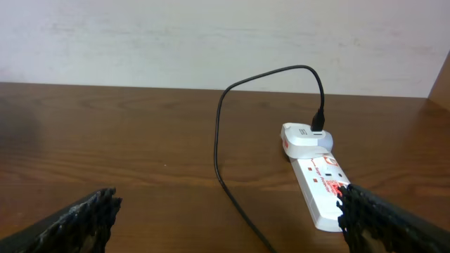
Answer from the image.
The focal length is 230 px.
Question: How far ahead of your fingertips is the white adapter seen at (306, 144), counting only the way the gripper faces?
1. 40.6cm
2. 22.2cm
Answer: 2. 22.2cm

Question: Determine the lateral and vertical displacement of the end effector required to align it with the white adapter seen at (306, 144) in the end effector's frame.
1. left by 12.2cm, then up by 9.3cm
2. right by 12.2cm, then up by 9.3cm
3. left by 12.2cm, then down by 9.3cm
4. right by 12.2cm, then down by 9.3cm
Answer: 4. right by 12.2cm, then down by 9.3cm

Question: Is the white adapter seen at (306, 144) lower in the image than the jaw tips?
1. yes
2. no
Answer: 2. no

